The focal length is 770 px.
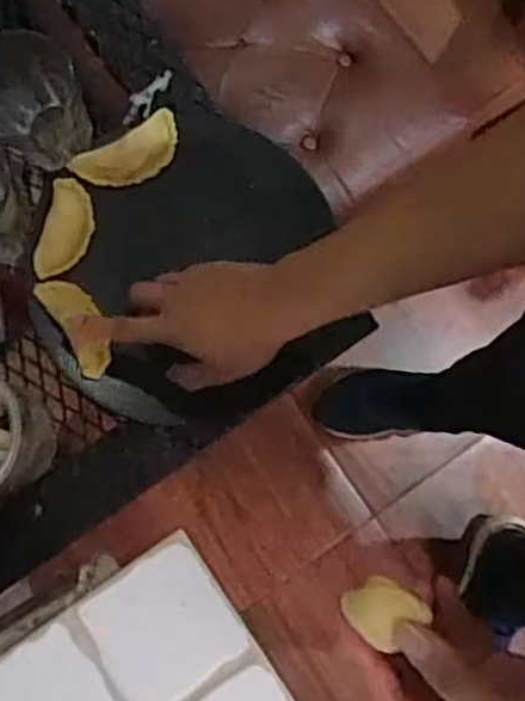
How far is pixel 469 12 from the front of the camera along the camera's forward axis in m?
1.40

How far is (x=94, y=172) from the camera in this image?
64.9 centimetres

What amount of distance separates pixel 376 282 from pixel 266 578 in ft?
3.14

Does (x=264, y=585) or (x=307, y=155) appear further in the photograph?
(x=264, y=585)

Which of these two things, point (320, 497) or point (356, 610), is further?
point (320, 497)

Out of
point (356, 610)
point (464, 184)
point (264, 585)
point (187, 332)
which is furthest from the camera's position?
point (264, 585)

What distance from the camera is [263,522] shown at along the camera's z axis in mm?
1370

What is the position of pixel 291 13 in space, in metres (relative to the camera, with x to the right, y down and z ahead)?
(0.041, -0.465, 1.032)

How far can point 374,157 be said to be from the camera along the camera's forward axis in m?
1.04

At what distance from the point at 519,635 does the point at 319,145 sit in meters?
0.74

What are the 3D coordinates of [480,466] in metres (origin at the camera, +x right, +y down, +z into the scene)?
(0.367, 0.192, 1.388)

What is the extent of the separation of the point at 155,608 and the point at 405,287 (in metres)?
0.25

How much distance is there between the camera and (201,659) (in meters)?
0.48

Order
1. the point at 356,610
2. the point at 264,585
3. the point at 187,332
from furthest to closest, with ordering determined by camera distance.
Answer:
the point at 264,585, the point at 187,332, the point at 356,610

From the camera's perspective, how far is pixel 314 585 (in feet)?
4.50

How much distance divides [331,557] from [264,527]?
12.3cm

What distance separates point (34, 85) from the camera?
0.65 metres

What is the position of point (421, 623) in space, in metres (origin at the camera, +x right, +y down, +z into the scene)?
(0.078, 0.134, 0.411)

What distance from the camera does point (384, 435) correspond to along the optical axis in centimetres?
138.7

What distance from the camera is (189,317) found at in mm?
591

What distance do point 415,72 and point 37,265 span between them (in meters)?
0.68

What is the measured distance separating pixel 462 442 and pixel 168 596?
38.84 inches

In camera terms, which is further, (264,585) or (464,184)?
(264,585)
